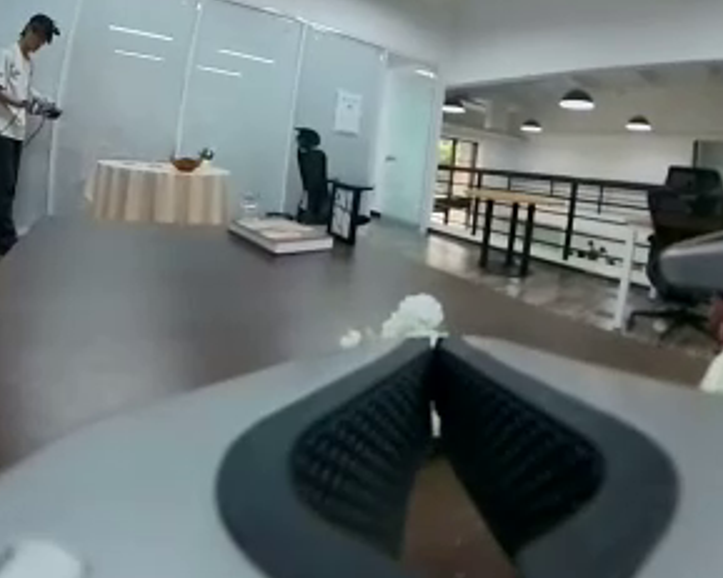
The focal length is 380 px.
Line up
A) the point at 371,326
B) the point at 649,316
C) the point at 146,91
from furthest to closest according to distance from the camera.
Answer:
the point at 146,91
the point at 649,316
the point at 371,326

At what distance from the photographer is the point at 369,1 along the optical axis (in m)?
3.473

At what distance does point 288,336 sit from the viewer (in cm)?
48.8

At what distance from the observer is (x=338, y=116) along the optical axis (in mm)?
3796

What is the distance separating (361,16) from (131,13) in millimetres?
2431

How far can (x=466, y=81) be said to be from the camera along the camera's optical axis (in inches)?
162.22

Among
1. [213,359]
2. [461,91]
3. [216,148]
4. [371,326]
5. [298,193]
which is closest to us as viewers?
[213,359]

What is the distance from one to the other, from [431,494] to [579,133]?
17.956 ft

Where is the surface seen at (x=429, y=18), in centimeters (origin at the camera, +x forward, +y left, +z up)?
(394.1, -80.7, 343.5)

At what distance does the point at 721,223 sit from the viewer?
4.792 feet

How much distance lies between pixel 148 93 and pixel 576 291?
4.033 m

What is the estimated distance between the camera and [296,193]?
3.872m

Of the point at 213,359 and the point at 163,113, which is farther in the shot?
the point at 163,113

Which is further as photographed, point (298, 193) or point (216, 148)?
point (298, 193)

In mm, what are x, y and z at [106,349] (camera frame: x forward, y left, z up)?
(393, 268, -78)

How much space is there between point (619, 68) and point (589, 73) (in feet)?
1.158

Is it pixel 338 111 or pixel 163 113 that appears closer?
pixel 163 113

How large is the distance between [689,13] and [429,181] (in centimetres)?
357.7

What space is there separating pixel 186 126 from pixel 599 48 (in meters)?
4.071

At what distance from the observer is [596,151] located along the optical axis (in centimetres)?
431.7

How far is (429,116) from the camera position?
4.497 m

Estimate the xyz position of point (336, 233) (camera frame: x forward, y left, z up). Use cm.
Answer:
(100.7, 6.7, 14.2)

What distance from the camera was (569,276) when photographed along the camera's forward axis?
3287mm
